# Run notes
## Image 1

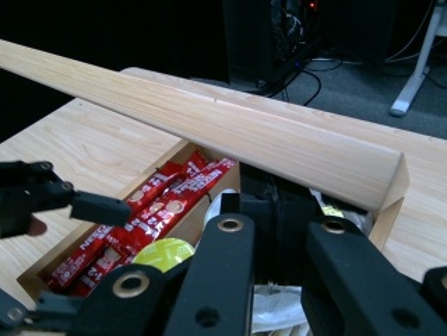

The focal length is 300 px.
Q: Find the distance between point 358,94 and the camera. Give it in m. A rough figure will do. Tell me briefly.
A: 1.6 m from the camera.
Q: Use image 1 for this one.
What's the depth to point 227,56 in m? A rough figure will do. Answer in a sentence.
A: The camera is 1.7 m from point 227,56.
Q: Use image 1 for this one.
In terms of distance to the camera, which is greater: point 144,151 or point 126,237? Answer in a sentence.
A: My answer is point 144,151.
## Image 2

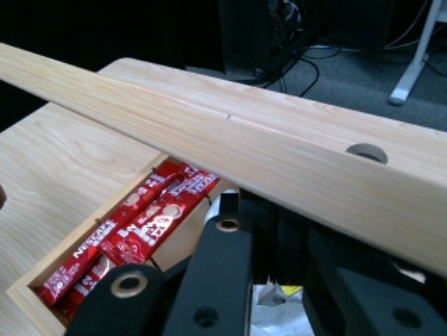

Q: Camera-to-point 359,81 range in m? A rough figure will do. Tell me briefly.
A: Close to 1.5 m.
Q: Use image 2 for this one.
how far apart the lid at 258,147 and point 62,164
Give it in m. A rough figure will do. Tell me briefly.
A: 0.4 m or so.
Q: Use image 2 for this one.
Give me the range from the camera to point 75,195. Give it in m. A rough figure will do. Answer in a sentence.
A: That's 0.4 m.
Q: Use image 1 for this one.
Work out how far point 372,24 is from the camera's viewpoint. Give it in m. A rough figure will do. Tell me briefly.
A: 1.4 m.
